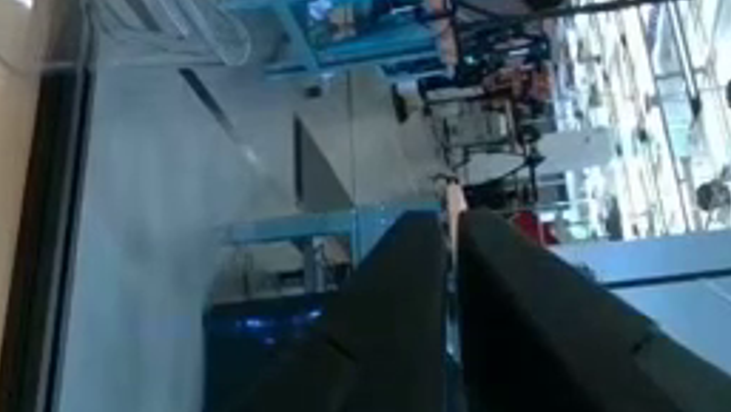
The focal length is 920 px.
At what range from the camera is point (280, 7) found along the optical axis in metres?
3.664

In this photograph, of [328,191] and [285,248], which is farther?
[328,191]

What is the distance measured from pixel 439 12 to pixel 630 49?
4.731 ft

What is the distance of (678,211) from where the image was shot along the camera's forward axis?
14.252 feet

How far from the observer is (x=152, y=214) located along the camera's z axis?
2.639m

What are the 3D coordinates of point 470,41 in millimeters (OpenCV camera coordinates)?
(413, -654, 3583)

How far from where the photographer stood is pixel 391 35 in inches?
149.62

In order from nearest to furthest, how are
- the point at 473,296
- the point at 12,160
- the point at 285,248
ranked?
the point at 473,296, the point at 12,160, the point at 285,248

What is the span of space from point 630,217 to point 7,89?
4.225 m

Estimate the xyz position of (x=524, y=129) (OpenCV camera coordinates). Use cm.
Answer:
(73.2, -36.1, 423.4)

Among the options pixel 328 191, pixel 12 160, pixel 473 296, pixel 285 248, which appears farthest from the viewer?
pixel 328 191

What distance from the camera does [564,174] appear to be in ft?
14.558

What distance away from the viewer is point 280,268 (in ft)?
11.373

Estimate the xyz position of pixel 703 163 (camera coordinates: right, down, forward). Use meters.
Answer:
(1.579, -0.207, 4.312)

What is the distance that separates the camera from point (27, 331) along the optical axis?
1.328 feet

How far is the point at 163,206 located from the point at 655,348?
2.735 m

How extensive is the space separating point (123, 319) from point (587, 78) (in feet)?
9.268

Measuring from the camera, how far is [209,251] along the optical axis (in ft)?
10.176

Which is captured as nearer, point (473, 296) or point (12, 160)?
point (473, 296)

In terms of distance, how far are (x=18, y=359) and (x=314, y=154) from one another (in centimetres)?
417.6

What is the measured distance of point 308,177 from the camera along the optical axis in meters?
4.441
